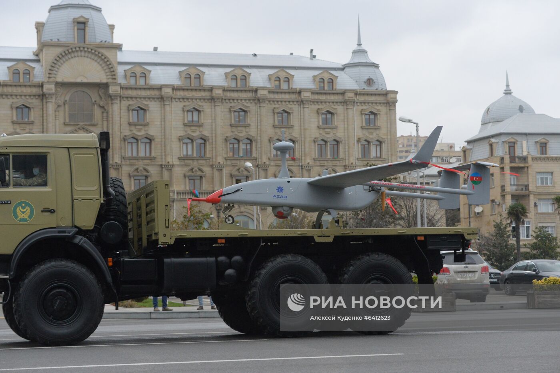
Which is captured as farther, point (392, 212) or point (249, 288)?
point (392, 212)

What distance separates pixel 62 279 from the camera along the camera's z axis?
13164 mm

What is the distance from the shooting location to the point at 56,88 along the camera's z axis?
77.6 metres

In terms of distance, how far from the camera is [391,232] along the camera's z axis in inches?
581

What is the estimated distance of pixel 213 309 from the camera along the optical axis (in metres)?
26.1

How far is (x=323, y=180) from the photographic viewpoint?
16391mm

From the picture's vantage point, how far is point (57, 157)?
13.5m

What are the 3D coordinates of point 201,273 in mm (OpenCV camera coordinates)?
(-1277, 1427, 13914)

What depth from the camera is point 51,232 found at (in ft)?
43.4

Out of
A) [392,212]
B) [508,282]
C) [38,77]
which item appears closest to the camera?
[508,282]

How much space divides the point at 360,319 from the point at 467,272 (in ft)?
40.0

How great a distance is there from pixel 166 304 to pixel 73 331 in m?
12.7

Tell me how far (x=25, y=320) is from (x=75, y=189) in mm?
2169

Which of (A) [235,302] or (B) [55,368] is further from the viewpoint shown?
(A) [235,302]

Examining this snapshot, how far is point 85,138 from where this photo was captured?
542 inches

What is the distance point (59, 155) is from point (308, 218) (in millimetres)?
52515

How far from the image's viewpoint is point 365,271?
14.5 metres

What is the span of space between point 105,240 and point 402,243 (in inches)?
206

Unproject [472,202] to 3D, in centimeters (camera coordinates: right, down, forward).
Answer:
(405, 34, 1792)

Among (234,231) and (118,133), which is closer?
(234,231)

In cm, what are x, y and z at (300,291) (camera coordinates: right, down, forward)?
(33, 173, 1412)

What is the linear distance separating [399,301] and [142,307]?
16934 mm

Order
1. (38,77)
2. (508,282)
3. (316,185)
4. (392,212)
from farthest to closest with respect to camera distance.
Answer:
(38,77) → (392,212) → (508,282) → (316,185)
